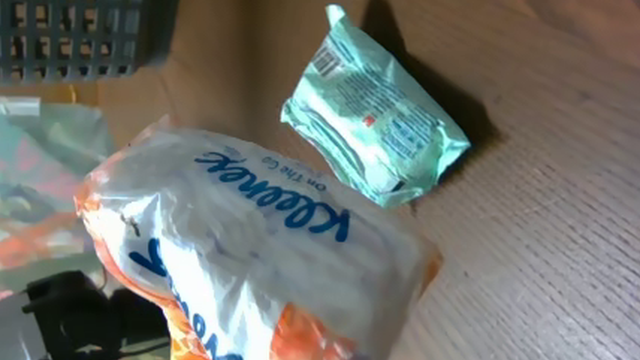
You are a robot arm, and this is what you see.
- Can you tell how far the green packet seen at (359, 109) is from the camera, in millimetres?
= 251
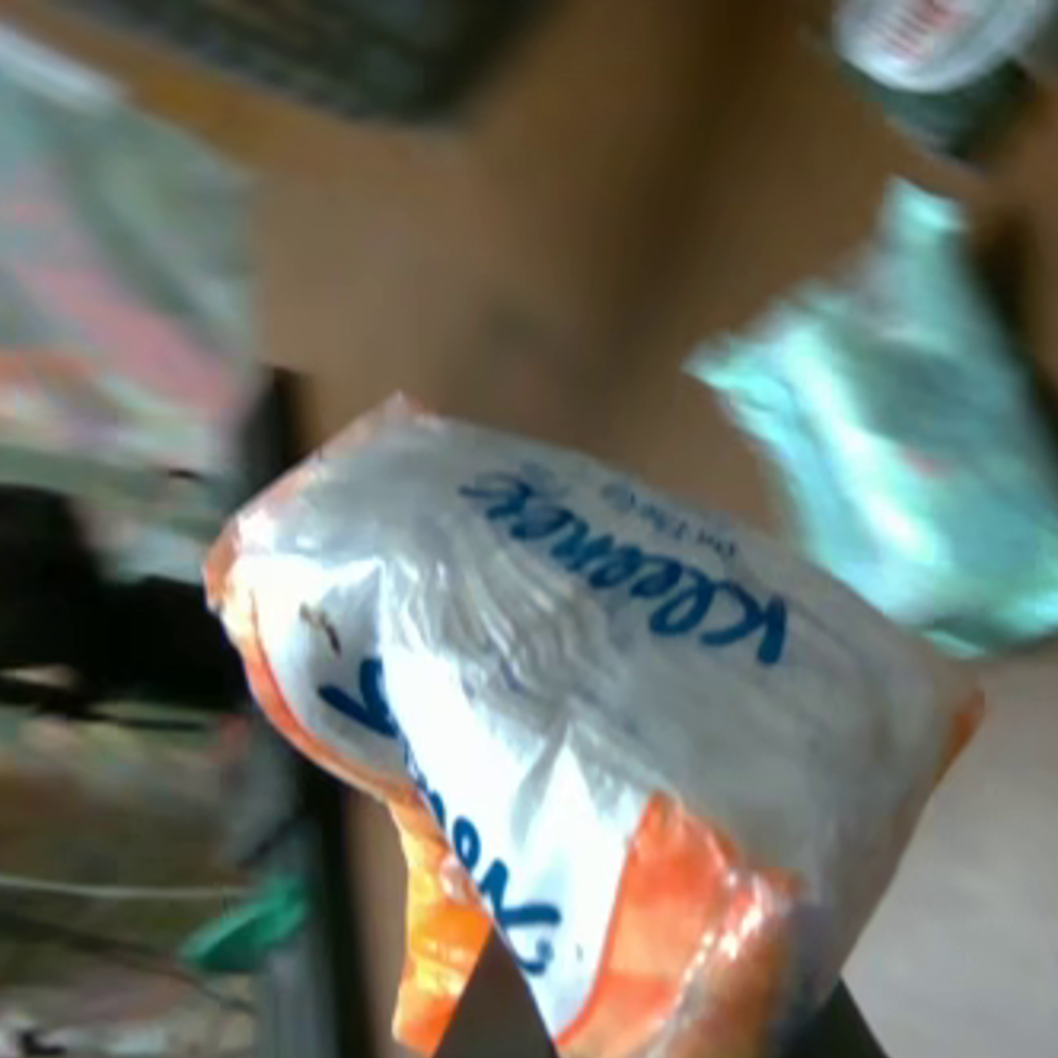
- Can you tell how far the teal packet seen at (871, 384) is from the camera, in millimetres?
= 254
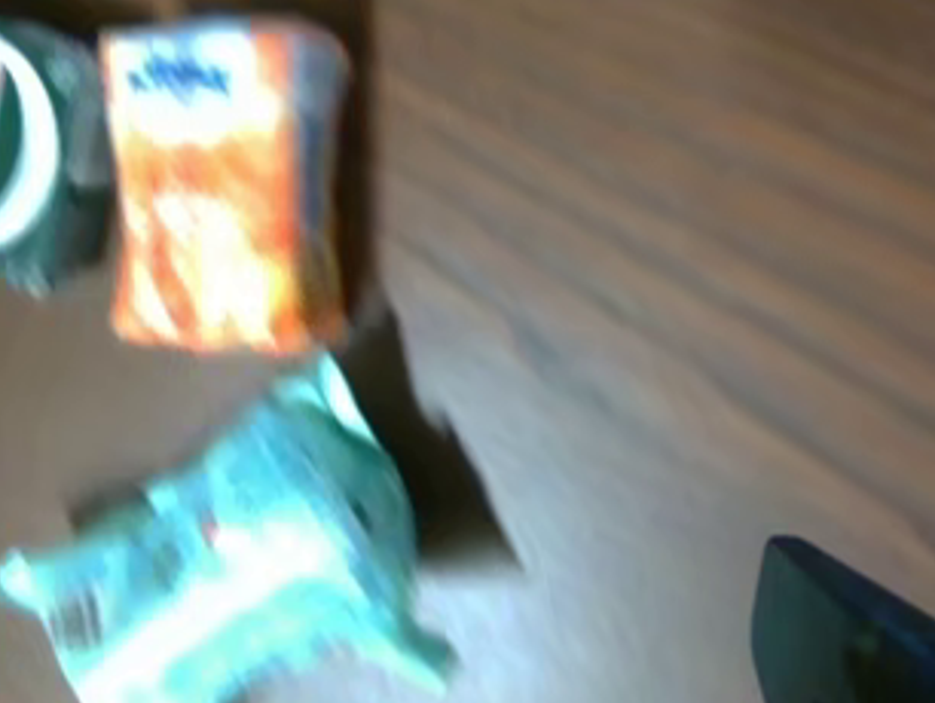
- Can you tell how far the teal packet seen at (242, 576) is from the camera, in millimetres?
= 226
